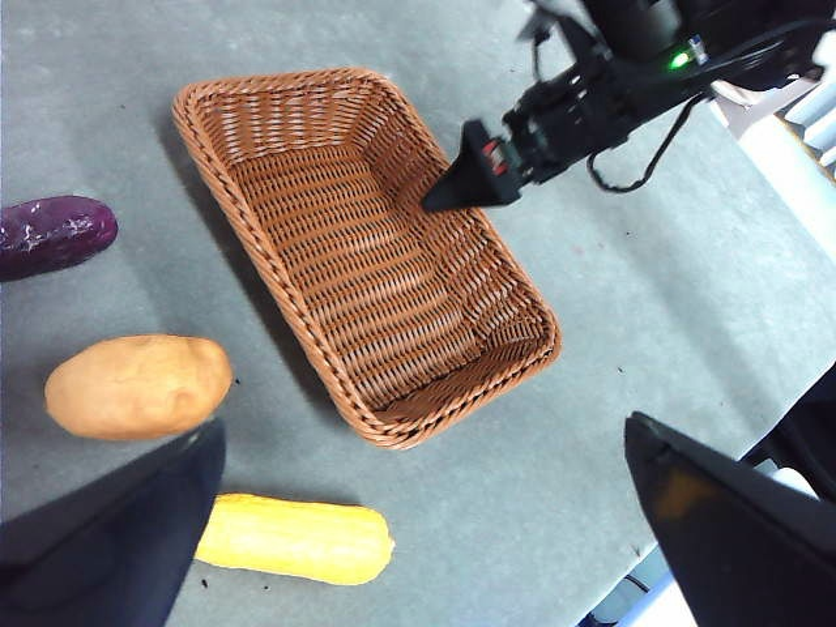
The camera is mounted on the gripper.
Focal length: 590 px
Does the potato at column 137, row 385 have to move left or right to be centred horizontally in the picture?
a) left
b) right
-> b) right
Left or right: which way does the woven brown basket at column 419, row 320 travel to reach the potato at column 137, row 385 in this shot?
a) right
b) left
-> b) left
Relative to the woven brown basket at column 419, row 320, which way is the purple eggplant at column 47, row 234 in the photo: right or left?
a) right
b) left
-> b) left
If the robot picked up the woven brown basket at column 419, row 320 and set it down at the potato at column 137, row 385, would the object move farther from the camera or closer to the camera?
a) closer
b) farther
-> a) closer
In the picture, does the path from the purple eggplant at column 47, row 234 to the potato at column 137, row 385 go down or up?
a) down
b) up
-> a) down
